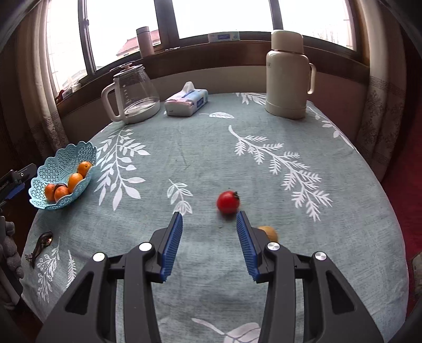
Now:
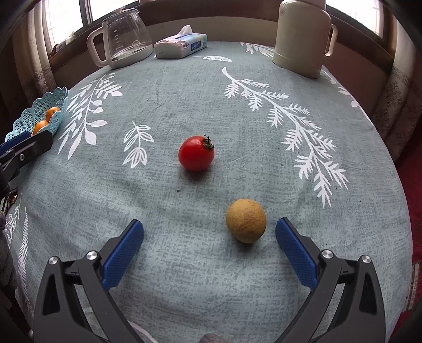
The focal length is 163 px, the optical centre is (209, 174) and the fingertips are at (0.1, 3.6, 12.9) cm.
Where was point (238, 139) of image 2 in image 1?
[252, 188]
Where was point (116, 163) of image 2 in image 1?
[166, 213]
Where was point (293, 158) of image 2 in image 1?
[290, 195]
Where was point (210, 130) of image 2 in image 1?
[232, 184]
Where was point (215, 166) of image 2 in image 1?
[241, 208]
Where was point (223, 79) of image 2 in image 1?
[231, 138]
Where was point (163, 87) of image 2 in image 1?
[185, 149]
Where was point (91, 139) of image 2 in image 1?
[134, 194]
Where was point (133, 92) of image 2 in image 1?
[159, 152]
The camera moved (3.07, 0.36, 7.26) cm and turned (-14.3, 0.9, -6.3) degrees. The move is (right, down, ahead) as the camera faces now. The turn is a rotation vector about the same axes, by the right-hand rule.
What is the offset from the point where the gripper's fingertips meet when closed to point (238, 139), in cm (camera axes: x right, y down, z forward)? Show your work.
In image 1: (252, 188)
Lens distortion: too large to triangulate
Depth by eye ≈ 15.2 cm
Right of the camera = (x - centre x) · depth / focal length = (238 - 209) · 15.2 / 163 = 2.7 cm
Down from the camera = (y - centre y) · depth / focal length = (139 - 174) · 15.2 / 163 = -3.3 cm
Offset = (right, down, depth) - fingertips = (2.7, -3.3, 15.2) - (0.1, 3.6, 12.9) = (2.6, -6.9, 2.3) cm
If I closed now, would that point be between the fingertips? no
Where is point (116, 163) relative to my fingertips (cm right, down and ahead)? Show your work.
In image 1: (166, 213)
Lens distortion: too large to triangulate
Depth by eye ≈ 14.6 cm
Right of the camera ≈ -9.5 cm
Down from the camera ≈ -1.1 cm
Offset = (right, down, depth) - fingertips = (-9.5, -1.1, 14.6) - (0.1, 3.6, 12.9) = (-9.6, -4.7, 1.7) cm
If I closed now, would that point be between the fingertips? no
